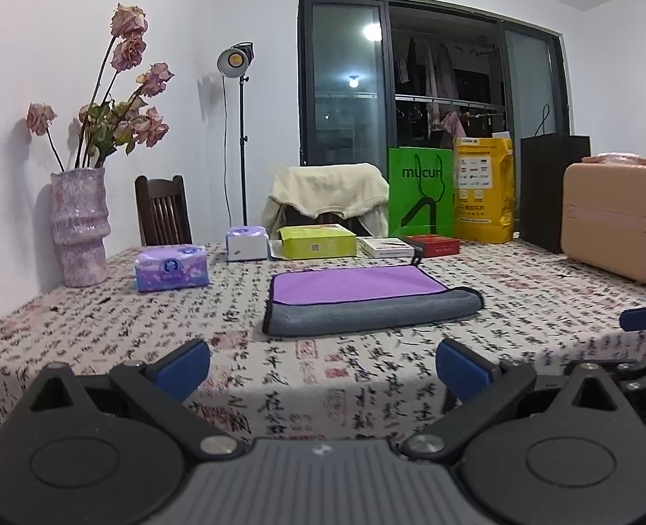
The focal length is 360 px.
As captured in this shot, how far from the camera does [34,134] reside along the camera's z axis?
52.1 centimetres

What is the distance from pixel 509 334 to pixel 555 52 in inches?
133.71

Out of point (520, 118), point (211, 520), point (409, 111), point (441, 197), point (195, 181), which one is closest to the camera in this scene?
point (211, 520)

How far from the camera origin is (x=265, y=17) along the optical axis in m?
2.07

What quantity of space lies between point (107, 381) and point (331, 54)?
271.2 cm

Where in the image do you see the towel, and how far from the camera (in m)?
(364,301), 0.494 m

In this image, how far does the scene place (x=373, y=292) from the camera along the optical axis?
1.876 feet

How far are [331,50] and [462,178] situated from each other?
1884mm

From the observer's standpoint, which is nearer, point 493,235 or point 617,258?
point 617,258

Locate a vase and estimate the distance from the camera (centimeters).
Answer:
[80, 228], 59.4 centimeters

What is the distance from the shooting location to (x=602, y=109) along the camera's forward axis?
2418mm

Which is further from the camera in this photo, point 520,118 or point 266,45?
point 520,118

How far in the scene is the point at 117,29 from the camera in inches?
18.80

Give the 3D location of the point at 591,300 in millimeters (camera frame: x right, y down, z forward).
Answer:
(454, 68, 472)

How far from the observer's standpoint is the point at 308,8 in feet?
7.05

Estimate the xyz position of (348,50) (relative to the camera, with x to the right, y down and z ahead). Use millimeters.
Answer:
(192, -1574, 2294)

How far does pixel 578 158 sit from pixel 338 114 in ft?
6.43

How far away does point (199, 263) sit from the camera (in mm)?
618

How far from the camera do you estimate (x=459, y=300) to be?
1.526ft
